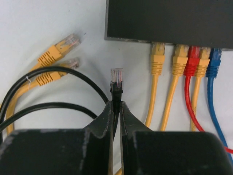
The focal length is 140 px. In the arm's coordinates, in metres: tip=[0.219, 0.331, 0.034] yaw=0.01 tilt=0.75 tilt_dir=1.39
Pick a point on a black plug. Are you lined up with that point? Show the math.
Black plug: pixel (116, 78)
Where the gripper would land if lowered vertically: (114, 100)
Gap right in the picture ≈ -0.002 m
Gap up in the picture ≈ 0.028 m
Picture right, in the arm's axes = (cos(yaw), sin(yaw)) = (cos(0.01), sin(0.01)) = (1.000, 0.010)
Picture up, in the arm's axes = (-sin(yaw), cos(yaw)) = (-0.010, 1.000)
Move = gap right × picture right + gap up × picture up = -0.002 × (1.000, 0.010) + 0.028 × (-0.010, 1.000) = (-0.002, 0.028) m
Target = tip + move = (0.219, 0.331) + (-0.002, 0.028) = (0.217, 0.359) m
Distance to move = √((-0.002)² + 0.028²) = 0.028 m
Lined up (within 0.02 m)? 0.028 ≥ 0.02, so no
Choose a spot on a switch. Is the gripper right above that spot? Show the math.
Switch: pixel (171, 18)
Where the gripper would land if lowered vertically: (114, 100)
Gap right in the picture ≈ 0.053 m
Gap up in the picture ≈ 0.085 m
Picture right, in the arm's axes = (cos(yaw), sin(yaw)) = (cos(0.01), sin(0.01)) = (1.000, 0.010)
Picture up, in the arm's axes = (-sin(yaw), cos(yaw)) = (-0.010, 1.000)
Move = gap right × picture right + gap up × picture up = 0.053 × (1.000, 0.010) + 0.085 × (-0.010, 1.000) = (0.052, 0.086) m
Target = tip + move = (0.219, 0.331) + (0.052, 0.086) = (0.271, 0.417) m
Distance to move = √(0.052² + 0.086²) = 0.100 m
Lined up (within 0.02 m)? 0.100 ≥ 0.02, so no
